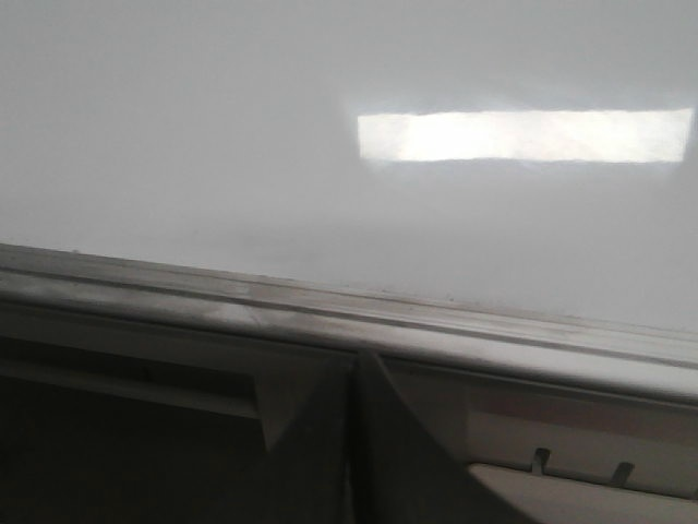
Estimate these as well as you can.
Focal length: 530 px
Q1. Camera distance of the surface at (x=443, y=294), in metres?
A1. 0.186m

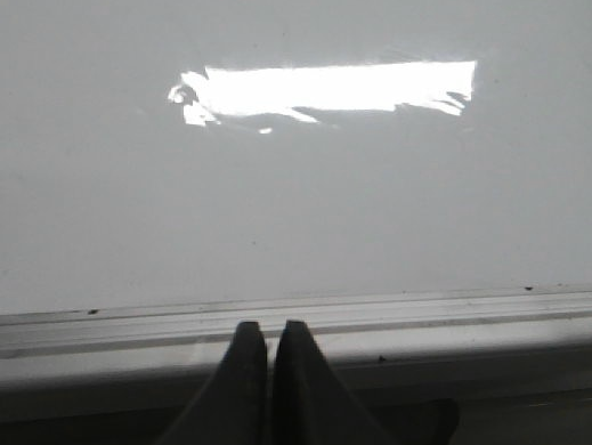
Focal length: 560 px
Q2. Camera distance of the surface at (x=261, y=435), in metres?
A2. 0.077m

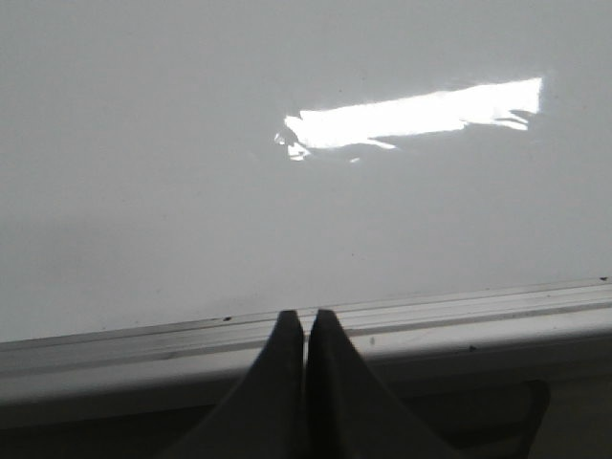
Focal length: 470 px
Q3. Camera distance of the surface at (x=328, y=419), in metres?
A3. 0.076m

